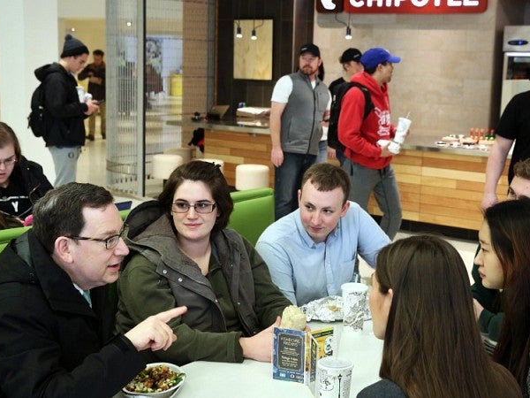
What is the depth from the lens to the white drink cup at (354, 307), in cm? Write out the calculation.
Edges: (354, 282), (356, 332)
True span parallel to the image plane ≈ 18.2 cm
Span in the image = √((356 - 354)² + (332 - 282)²) = 50 px
Focal length ≈ 770 px
Depth = focal length · true span / span in the image = 770 · 18.2 / 50 = 280.3 cm
